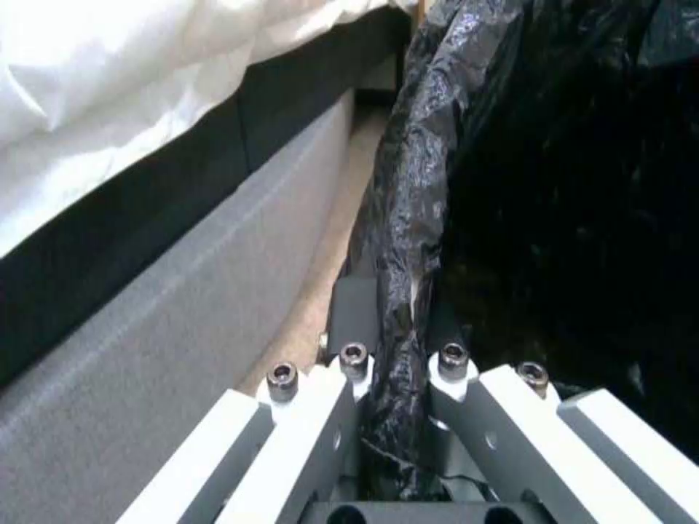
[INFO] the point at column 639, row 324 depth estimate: 194 millimeters
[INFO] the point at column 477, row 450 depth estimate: 86 millimeters
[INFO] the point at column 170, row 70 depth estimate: 287 millimeters
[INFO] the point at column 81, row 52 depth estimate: 216 millimeters
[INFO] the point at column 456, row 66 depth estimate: 116 millimeters
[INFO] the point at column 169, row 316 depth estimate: 357 millimeters
